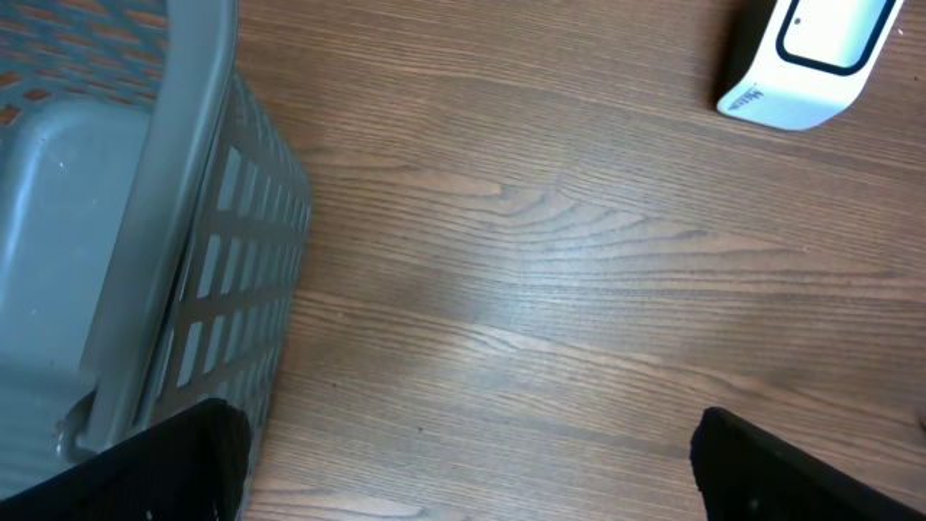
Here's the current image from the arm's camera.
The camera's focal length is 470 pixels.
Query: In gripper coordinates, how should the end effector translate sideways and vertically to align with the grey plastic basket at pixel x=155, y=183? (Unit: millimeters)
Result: The gripper should go 76 mm left and 39 mm up.
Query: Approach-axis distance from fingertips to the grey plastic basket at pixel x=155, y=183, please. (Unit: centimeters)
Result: 4.1 cm along the approach axis.
